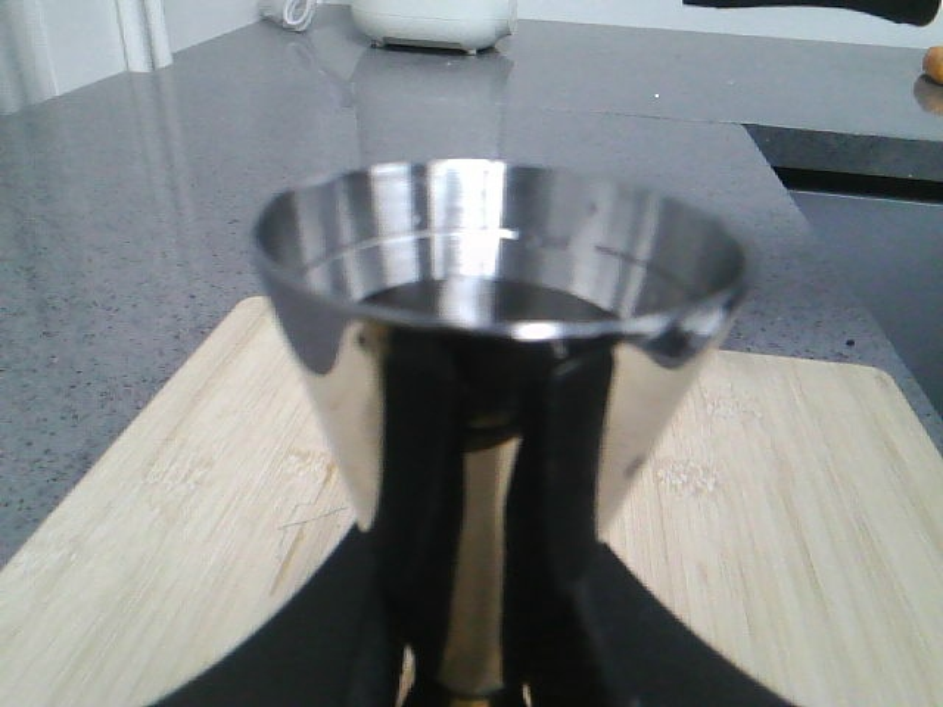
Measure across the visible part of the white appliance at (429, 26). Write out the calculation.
Real size ~ 19.9 cm
Endpoints: (358, 26), (514, 26)
Size in pixels = 514 - 358 = 156 px
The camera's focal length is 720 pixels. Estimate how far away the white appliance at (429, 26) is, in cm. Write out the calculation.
Distance = focal length * real size / size in pixels = 720 * 19.9 / 156 = 91.8 cm
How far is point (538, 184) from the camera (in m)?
0.11
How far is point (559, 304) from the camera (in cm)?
10.9
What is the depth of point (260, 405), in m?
0.26
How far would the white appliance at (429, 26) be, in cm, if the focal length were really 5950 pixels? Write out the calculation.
Distance = focal length * real size / size in pixels = 5950 * 19.9 / 156 = 759.0 cm
